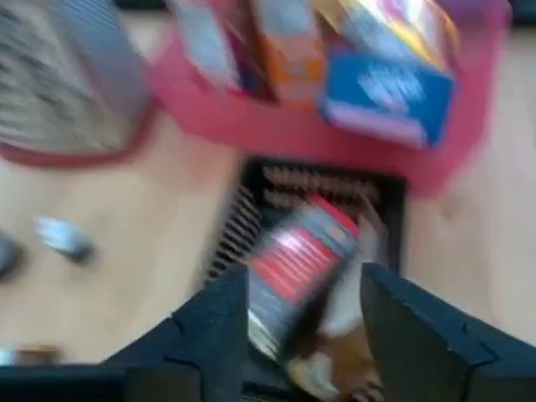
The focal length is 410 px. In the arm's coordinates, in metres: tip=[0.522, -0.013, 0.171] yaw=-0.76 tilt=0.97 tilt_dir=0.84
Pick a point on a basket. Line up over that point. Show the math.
Basket: at (278, 183)
Where the gripper would land: (296, 381)
Gap right in the picture ≈ -0.007 m
Gap up in the picture ≈ 0.133 m
Picture right, in the arm's axes = (cos(yaw), sin(yaw)) = (cos(-0.76), sin(-0.76)) = (0.725, -0.689)
Picture up, in the arm's axes = (-sin(yaw), cos(yaw)) = (0.689, 0.725)
Move = gap right · picture right + gap up · picture up = -0.007 · (0.725, -0.689) + 0.133 · (0.689, 0.725) = (0.087, 0.101) m
New position = tip + move = (0.522, -0.013) + (0.087, 0.101) = (0.609, 0.088) m
Distance to move = √(0.087² + 0.101²) = 0.133 m
Lined up already (within 0.02 m)? 0.133 ≥ 0.02, so no
